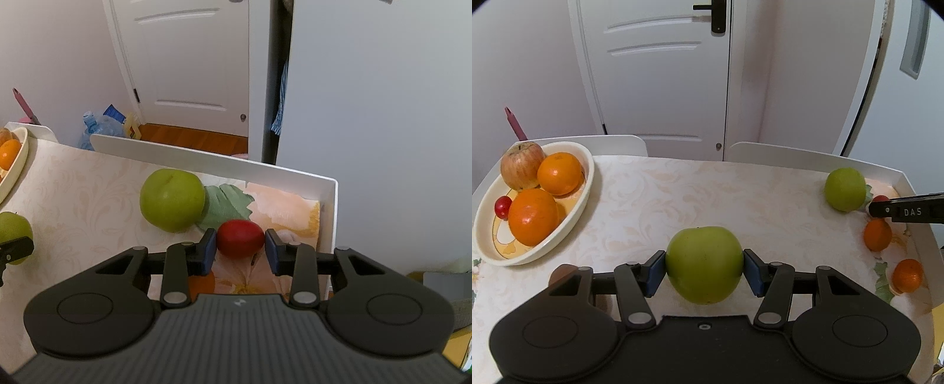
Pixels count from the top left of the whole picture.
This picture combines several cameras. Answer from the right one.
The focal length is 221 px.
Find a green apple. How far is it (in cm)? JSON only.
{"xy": [704, 263], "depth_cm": 12.1}
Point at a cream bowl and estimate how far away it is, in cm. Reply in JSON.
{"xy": [585, 193], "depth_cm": 20.3}
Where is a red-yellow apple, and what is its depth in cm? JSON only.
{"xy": [521, 166], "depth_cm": 20.1}
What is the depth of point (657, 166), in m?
0.272
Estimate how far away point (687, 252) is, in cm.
12.6
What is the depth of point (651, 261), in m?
0.121
